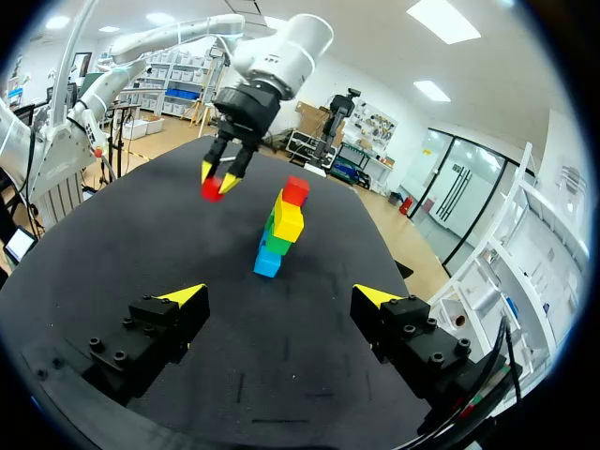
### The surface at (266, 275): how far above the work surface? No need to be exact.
0.00 m

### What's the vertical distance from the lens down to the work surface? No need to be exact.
0.21 m

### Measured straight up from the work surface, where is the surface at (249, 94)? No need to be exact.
0.21 m

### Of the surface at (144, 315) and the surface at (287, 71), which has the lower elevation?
The surface at (144, 315)

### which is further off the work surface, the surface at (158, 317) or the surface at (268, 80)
The surface at (268, 80)

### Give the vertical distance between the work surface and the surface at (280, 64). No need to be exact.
0.28 m

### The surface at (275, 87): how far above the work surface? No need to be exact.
0.24 m

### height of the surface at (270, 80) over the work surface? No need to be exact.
0.25 m

